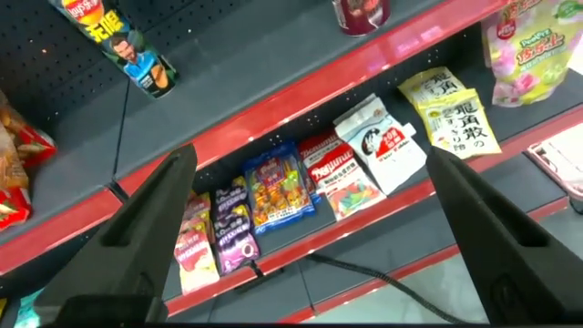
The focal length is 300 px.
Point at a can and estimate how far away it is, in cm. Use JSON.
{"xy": [94, 15], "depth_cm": 40.1}
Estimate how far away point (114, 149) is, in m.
0.487
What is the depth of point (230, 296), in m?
1.137
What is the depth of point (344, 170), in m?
0.727
